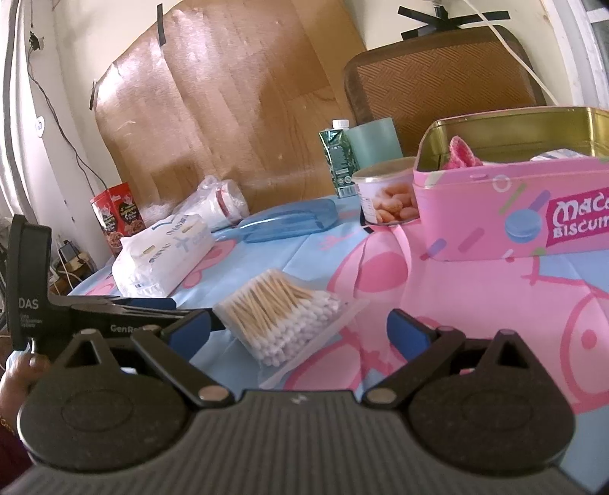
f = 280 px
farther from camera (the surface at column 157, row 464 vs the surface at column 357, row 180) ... the surface at column 357, row 180
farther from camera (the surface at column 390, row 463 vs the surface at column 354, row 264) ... the surface at column 354, row 264
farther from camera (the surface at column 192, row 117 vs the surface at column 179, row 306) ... the surface at column 192, row 117
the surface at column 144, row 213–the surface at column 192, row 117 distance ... 337mm
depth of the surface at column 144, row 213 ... 753mm
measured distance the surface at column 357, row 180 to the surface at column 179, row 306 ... 247mm
